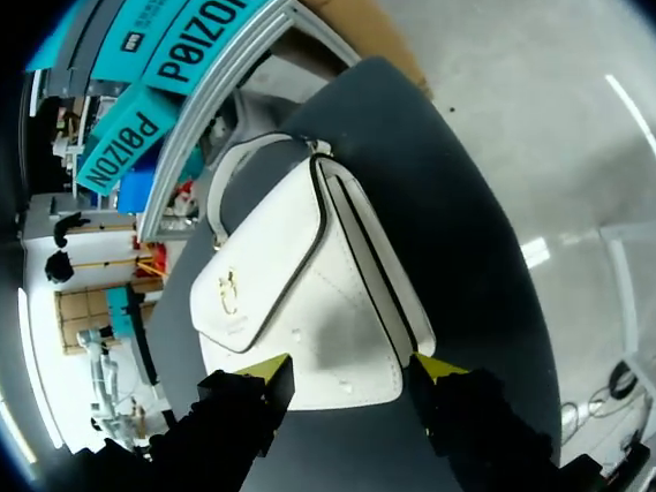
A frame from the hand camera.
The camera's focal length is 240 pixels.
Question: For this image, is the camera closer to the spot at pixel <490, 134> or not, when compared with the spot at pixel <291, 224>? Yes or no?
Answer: No

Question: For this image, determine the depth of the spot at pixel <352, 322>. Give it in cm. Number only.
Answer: 9.9

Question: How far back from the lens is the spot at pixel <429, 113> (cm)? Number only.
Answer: 13.4

